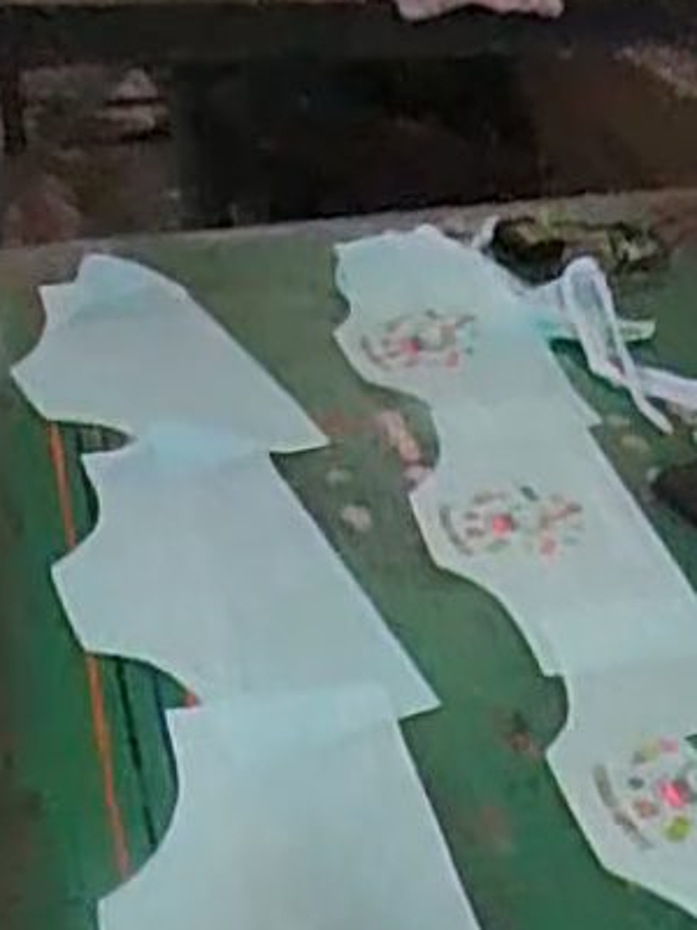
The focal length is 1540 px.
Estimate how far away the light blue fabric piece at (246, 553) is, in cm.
89.0
